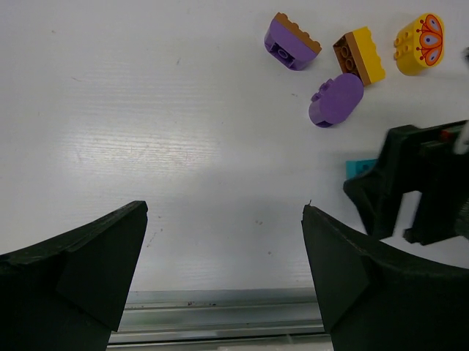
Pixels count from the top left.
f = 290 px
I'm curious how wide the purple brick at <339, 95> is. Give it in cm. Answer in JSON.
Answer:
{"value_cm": 4.4}
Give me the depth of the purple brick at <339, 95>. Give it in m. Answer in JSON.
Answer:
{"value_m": 0.322}
